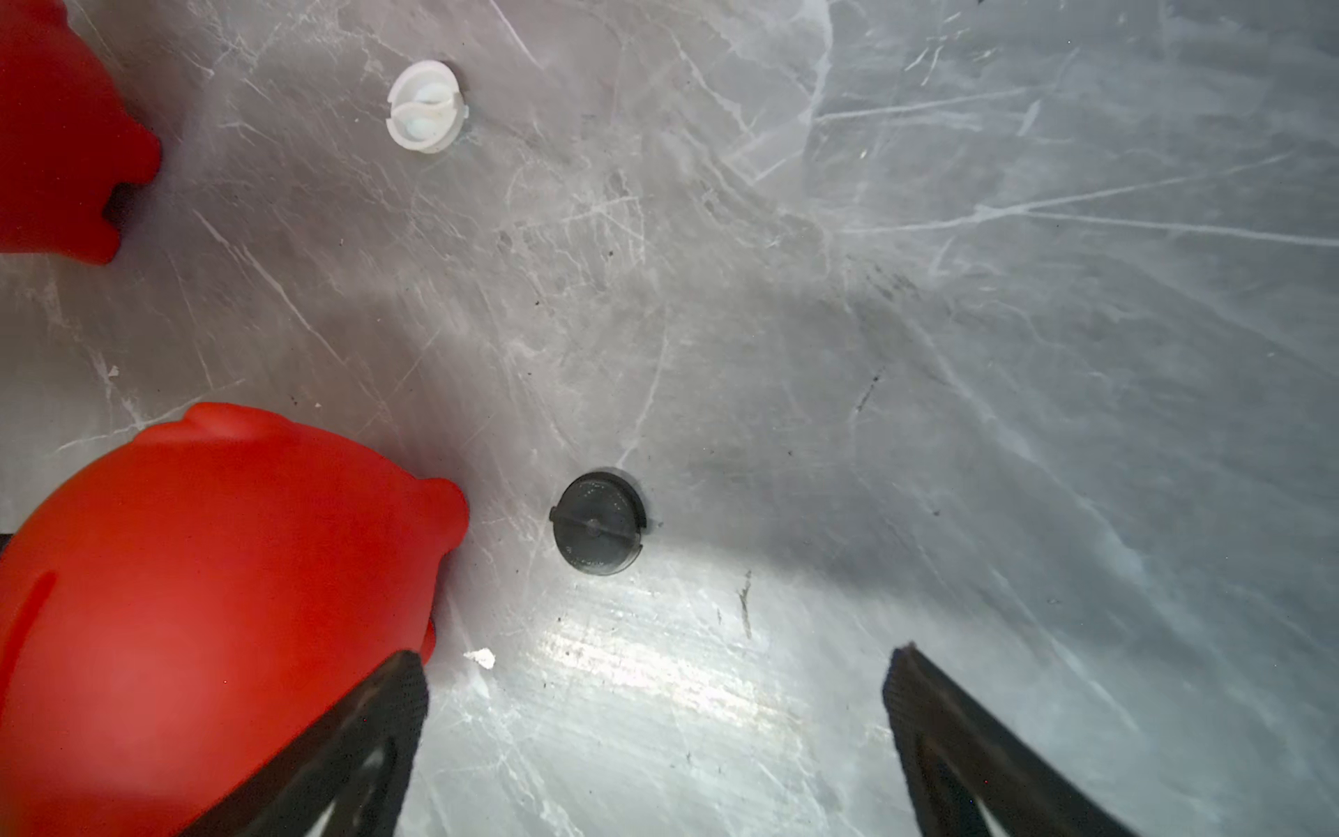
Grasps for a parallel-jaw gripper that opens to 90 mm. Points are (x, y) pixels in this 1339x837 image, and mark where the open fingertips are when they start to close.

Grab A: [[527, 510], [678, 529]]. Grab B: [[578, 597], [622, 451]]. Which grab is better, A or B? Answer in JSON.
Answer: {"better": "A", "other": "slips"}

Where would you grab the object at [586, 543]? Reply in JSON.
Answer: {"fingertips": [[519, 555], [688, 491]]}

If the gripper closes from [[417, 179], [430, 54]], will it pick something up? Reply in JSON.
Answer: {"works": true}

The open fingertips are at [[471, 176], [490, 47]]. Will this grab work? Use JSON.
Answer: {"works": false, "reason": "slips"}

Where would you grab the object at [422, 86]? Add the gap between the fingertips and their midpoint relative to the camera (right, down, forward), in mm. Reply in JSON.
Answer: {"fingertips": [[393, 172], [473, 56]], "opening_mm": 58, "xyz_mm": [-96, -118, 203]}

